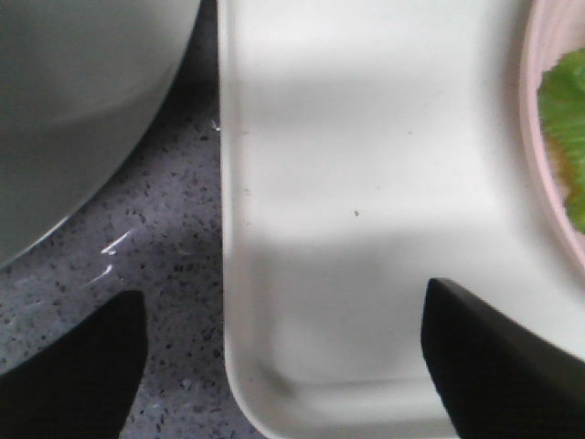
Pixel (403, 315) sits 6.7 in from the camera.
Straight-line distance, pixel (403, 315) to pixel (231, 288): 2.6 in.
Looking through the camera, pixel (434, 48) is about 7.1 in away.
